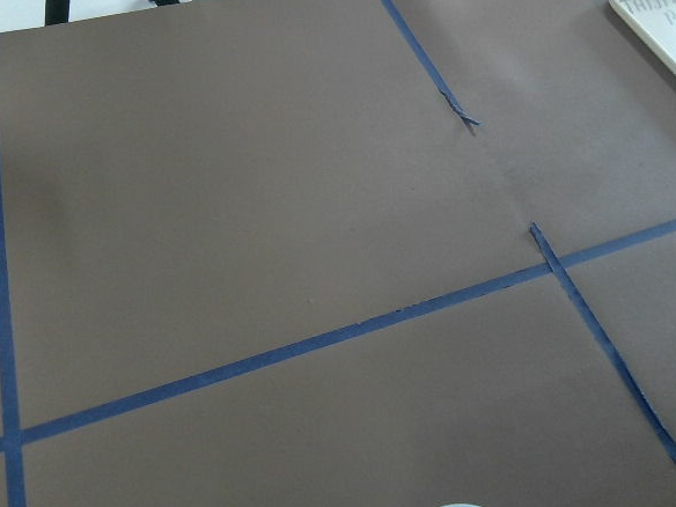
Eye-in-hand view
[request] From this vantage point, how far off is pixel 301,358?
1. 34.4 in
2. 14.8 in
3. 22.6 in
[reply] 2.
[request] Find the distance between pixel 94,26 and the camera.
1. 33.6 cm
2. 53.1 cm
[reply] 2.
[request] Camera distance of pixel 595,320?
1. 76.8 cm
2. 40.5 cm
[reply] 2.
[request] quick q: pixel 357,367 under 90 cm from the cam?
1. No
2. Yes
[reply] 2.
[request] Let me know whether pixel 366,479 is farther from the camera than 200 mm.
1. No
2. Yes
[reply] 2.
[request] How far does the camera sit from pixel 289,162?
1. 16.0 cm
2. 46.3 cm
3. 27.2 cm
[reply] 2.
